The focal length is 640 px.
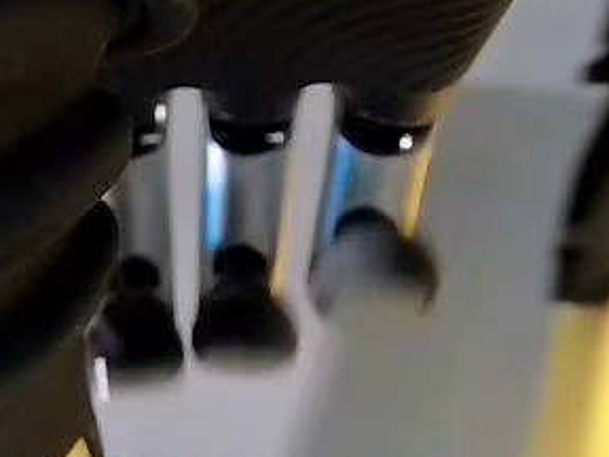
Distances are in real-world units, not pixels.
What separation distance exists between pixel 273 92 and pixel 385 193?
4.1cm

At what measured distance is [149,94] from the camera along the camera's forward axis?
0.343 feet

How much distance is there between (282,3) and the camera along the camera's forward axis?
0.281 ft

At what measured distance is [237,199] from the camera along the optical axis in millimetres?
147

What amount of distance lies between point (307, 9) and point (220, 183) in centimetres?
5.9

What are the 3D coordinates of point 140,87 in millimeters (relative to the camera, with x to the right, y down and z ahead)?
(-25, -22, 100)

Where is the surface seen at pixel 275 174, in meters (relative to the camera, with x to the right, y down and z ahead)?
(-0.007, -0.012, 0.149)

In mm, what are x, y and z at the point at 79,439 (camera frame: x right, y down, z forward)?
(-36, 34, 95)

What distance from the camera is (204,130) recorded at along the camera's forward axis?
13.2 cm

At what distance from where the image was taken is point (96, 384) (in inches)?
4.94

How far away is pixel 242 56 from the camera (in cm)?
9.7

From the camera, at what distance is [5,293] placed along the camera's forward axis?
6.7 cm

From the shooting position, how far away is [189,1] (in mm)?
65

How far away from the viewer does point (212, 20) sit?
0.087m
